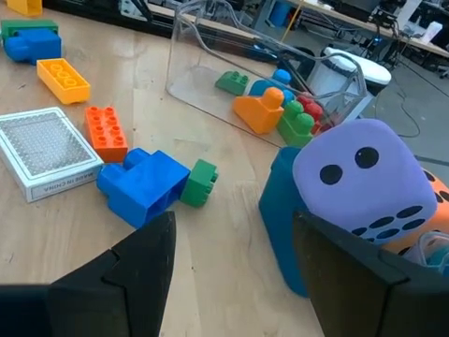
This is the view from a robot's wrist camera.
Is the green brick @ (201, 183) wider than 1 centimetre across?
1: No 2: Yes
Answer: 2
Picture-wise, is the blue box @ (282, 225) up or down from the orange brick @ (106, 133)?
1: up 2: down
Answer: 2
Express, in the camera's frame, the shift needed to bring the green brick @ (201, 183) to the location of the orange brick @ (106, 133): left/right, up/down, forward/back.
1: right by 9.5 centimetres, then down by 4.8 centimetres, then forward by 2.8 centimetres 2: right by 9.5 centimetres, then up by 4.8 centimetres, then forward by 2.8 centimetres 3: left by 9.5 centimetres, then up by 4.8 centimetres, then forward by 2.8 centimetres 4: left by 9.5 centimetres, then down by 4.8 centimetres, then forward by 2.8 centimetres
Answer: 3
